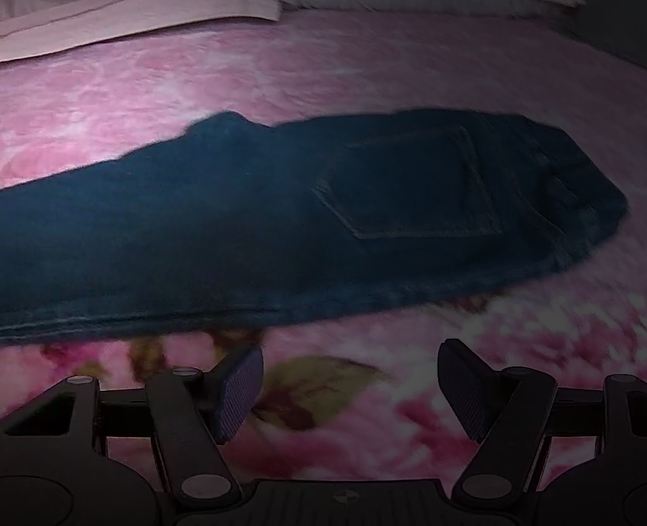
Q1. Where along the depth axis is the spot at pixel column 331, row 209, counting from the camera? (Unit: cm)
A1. The distance from the camera to the spot at pixel column 331, row 209 is 37.0cm.

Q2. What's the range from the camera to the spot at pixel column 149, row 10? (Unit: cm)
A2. The camera depth at the spot at pixel column 149, row 10 is 71.6cm.

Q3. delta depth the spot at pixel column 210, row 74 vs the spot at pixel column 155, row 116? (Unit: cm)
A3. The offset in depth of the spot at pixel column 210, row 74 relative to the spot at pixel column 155, row 116 is 9.3cm.

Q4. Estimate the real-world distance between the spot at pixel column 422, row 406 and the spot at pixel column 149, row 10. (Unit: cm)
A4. distance from the spot at pixel column 422, row 406 to the spot at pixel column 149, row 10 is roughly 78.0cm

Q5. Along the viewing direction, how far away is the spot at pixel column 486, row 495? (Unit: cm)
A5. Measured from the camera, the spot at pixel column 486, row 495 is 5.6cm away.

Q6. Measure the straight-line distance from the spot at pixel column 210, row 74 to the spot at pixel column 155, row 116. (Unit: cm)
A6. The actual distance between the spot at pixel column 210, row 74 and the spot at pixel column 155, row 116 is close to 13.8cm.

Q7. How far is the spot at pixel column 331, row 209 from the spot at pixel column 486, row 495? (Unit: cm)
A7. The Euclidean distance from the spot at pixel column 331, row 209 to the spot at pixel column 486, row 495 measures 32.3cm.

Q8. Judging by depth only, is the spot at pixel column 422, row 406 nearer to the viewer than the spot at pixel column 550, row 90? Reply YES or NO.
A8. YES.

